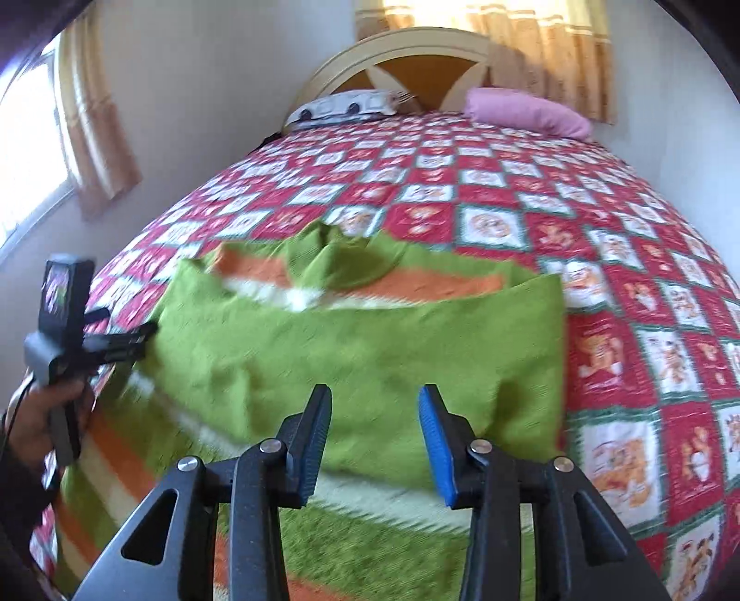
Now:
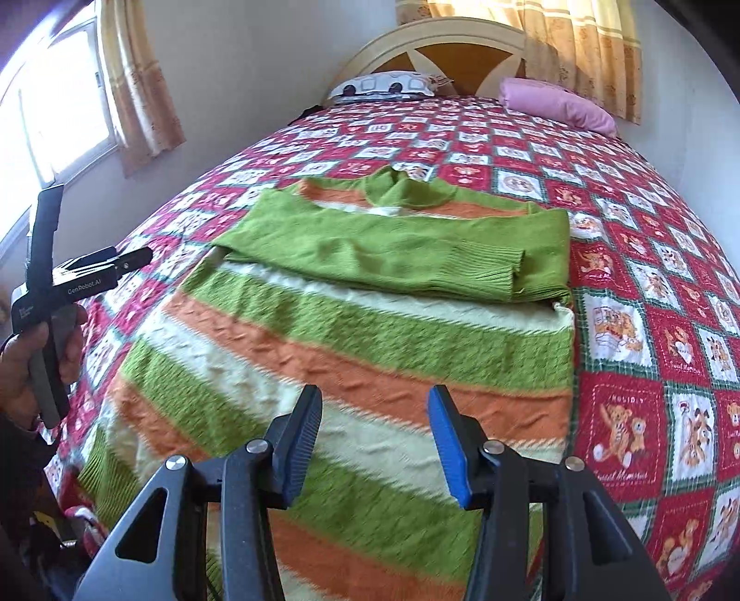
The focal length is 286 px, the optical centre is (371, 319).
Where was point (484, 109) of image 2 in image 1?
[448, 125]
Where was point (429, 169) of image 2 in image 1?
[375, 214]
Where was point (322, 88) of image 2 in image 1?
[283, 113]
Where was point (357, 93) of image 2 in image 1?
[314, 117]
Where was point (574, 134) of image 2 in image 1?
[549, 144]
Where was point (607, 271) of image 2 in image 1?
[615, 368]
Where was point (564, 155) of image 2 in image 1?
[543, 173]
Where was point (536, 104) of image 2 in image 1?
[505, 113]
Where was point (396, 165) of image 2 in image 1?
[332, 214]
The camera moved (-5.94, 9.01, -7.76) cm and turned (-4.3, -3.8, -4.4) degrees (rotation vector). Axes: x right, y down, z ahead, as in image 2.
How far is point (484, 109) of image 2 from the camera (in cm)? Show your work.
Same point in image 1: (448, 125)
Lens distortion: too large to triangulate
Estimated depth ≈ 86.8 cm
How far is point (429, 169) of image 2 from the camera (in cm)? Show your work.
Same point in image 1: (375, 214)
Lens distortion: too large to triangulate
Estimated depth ≈ 43.4 cm
